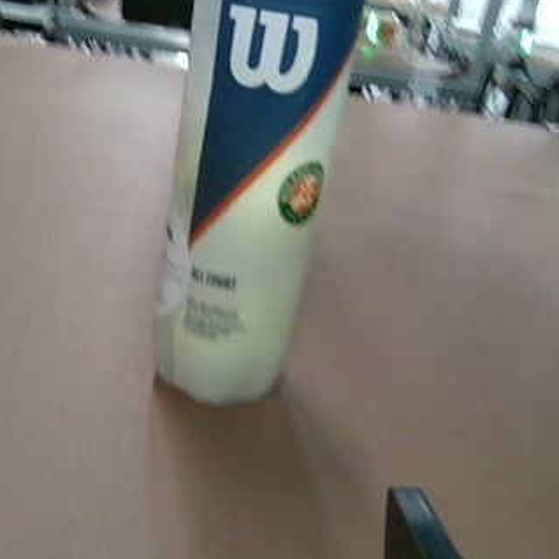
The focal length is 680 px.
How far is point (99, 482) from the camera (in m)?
0.284
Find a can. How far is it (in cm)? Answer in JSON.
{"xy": [276, 25], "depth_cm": 27.0}
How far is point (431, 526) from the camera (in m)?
0.130
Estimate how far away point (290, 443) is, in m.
0.328
